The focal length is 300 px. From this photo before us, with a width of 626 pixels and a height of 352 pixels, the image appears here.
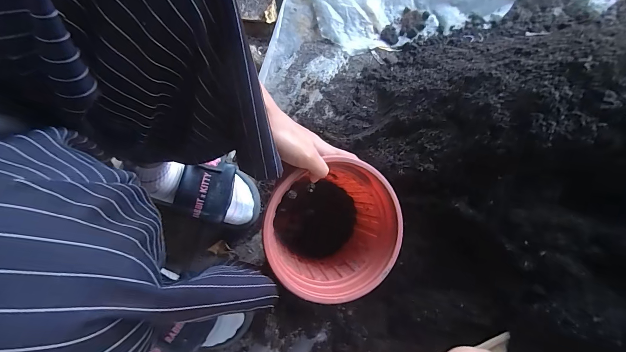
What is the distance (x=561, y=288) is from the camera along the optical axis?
1.220ft

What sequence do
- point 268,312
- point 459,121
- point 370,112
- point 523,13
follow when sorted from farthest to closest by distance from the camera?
point 523,13 > point 370,112 > point 268,312 > point 459,121

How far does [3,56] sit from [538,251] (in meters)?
0.536

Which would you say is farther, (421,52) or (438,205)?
(421,52)

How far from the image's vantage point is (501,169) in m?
0.380

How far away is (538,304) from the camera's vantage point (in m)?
0.386

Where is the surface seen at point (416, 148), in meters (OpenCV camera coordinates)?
(0.151, -0.040, 0.441)

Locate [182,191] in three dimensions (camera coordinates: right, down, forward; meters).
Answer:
(-0.198, 0.023, 0.460)

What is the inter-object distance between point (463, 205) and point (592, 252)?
0.158 meters

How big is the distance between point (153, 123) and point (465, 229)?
39.8 cm

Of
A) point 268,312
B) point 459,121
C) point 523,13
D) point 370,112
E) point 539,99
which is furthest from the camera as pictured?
point 523,13

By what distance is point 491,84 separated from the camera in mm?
400

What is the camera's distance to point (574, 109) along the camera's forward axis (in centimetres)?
35.2

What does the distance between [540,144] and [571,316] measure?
0.680 ft

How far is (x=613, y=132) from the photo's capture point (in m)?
0.334

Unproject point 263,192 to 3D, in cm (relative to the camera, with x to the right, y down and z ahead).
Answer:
(-9.0, 2.9, 55.1)

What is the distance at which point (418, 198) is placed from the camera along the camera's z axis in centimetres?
42.9

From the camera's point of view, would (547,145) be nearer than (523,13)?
Yes

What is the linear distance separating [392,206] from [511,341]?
249 millimetres

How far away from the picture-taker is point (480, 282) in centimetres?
41.9

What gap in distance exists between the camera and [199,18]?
19.8 cm

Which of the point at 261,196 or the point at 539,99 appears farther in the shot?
the point at 261,196

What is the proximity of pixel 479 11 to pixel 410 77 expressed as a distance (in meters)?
0.244
